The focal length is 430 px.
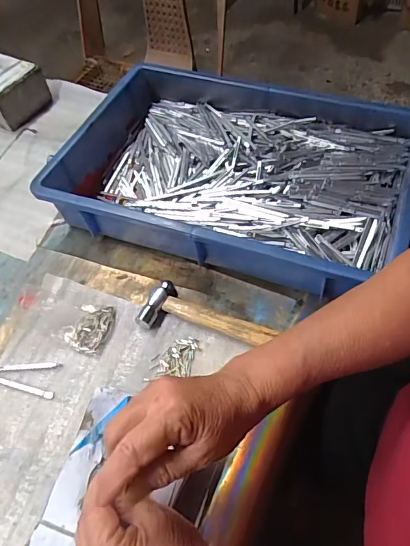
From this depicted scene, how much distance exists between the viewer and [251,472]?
1.302 feet

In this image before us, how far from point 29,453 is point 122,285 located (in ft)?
0.652

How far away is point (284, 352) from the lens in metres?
0.315

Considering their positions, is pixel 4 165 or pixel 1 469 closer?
pixel 1 469

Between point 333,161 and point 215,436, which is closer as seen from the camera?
point 215,436

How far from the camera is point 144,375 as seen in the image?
0.450 m

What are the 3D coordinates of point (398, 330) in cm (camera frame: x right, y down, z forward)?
(14.7, 4.4, 31.7)

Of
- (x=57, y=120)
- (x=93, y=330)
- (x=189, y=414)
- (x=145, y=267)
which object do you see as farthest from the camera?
(x=57, y=120)

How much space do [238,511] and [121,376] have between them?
0.172 meters

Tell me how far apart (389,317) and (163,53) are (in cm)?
94.0

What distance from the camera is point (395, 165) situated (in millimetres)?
517

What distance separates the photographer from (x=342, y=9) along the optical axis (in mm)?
1602

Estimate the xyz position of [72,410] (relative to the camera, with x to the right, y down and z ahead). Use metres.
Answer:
(-0.130, 0.136, 0.432)

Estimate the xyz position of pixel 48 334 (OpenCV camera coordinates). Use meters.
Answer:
(-0.170, 0.067, 0.482)

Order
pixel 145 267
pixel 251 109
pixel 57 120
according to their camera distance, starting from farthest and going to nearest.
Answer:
1. pixel 57 120
2. pixel 251 109
3. pixel 145 267

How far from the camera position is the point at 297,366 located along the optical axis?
309 mm

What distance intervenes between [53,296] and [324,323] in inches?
11.93

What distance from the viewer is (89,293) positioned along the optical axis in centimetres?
50.8

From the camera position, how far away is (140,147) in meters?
0.635

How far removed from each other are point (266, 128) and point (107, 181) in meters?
0.234

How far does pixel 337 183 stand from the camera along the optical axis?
511 millimetres

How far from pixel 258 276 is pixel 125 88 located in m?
0.345

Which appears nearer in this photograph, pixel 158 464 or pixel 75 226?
pixel 158 464
